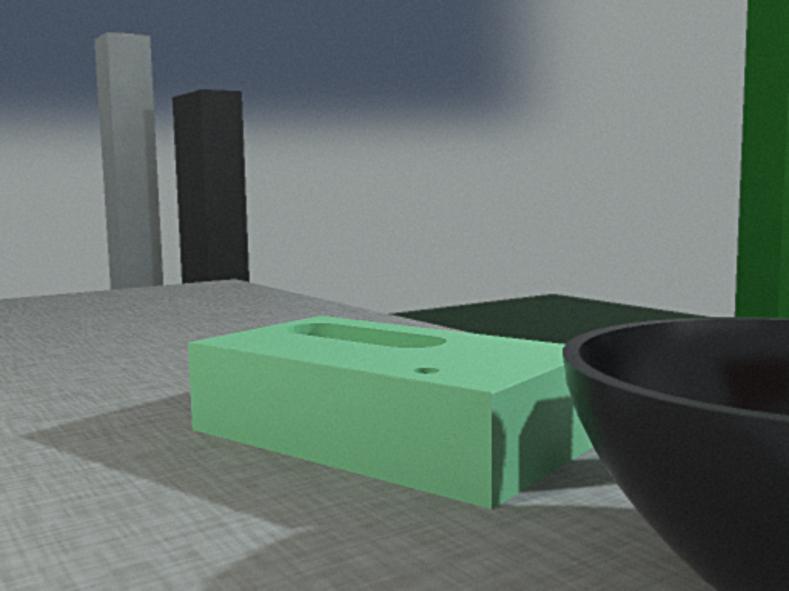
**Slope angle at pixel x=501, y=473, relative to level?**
roughly 90°

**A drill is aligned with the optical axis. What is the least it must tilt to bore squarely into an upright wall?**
roughly 8°

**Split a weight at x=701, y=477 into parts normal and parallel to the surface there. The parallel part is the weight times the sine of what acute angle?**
roughly 68°

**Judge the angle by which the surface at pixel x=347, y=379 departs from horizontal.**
roughly 90°

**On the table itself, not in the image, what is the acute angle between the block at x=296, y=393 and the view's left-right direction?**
roughly 38°

